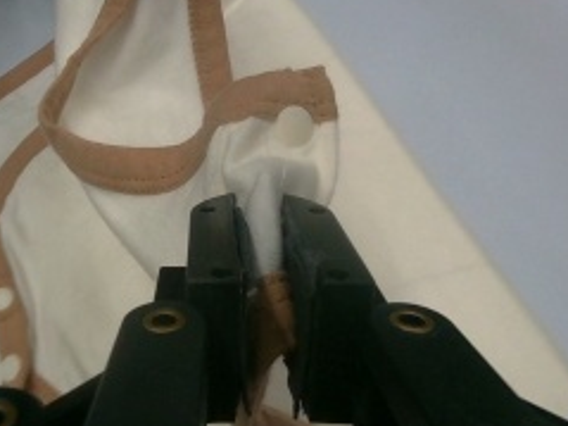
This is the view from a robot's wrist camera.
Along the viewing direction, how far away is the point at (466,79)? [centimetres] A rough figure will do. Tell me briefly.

Somewhere near 28 cm.

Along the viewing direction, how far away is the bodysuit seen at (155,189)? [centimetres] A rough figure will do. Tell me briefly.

Somewhere near 14 cm.

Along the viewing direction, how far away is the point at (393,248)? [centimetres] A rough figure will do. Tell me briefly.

Somewhere near 22 cm.

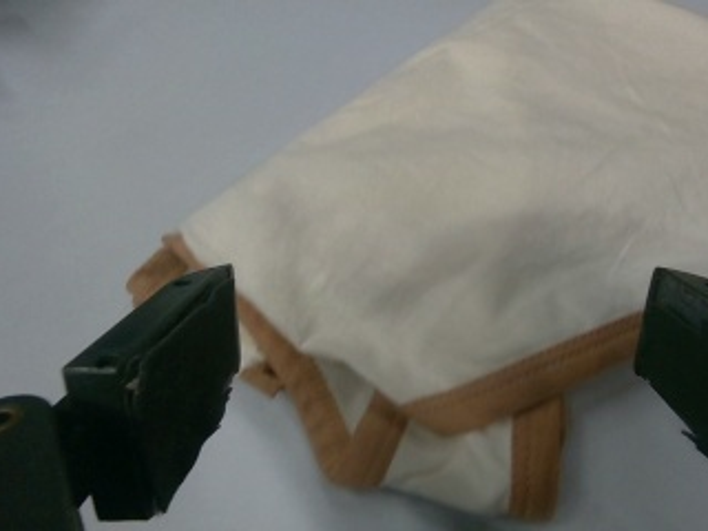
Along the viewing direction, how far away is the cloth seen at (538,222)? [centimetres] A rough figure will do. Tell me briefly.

Somewhere near 14 cm.

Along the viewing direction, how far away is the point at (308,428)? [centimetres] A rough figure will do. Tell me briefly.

Somewhere near 14 cm.

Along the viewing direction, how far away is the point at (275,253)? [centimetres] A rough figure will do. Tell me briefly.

Somewhere near 15 cm.

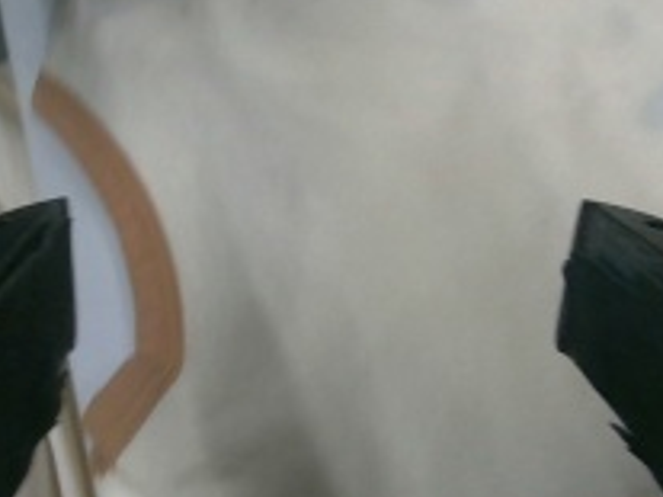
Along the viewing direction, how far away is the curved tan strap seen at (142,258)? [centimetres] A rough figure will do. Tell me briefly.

Somewhere near 18 cm.

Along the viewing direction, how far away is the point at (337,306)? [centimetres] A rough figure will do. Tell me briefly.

Somewhere near 17 cm.

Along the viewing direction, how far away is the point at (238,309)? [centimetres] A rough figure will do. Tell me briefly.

Somewhere near 17 cm.

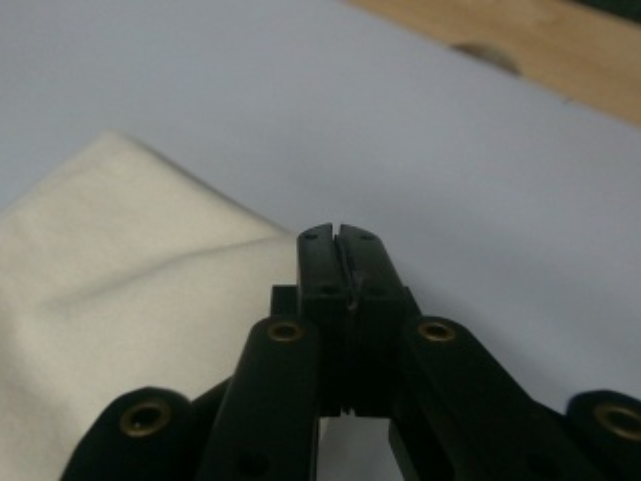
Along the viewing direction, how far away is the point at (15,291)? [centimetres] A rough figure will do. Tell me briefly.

Somewhere near 16 cm.

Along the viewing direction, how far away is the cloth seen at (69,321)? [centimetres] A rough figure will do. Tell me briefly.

Somewhere near 16 cm.

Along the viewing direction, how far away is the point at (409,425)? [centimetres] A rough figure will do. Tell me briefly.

Somewhere near 7 cm.

